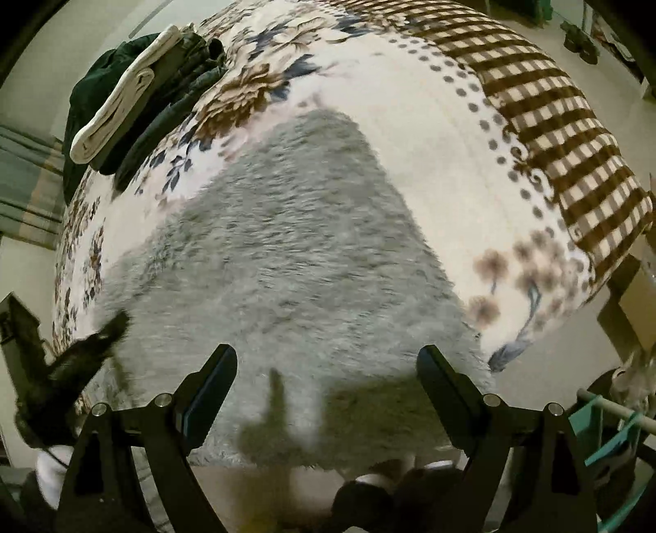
Where in the image can you see the floral bed cover?
=> [431, 172]
depth of pixel [517, 221]
[cm]
=> 17.4 centimeters from the camera.
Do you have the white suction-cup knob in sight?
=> no
Is pixel [490, 298] set back farther from the camera than pixel [323, 172]?
=> no
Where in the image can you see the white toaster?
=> There isn't a white toaster in this view.
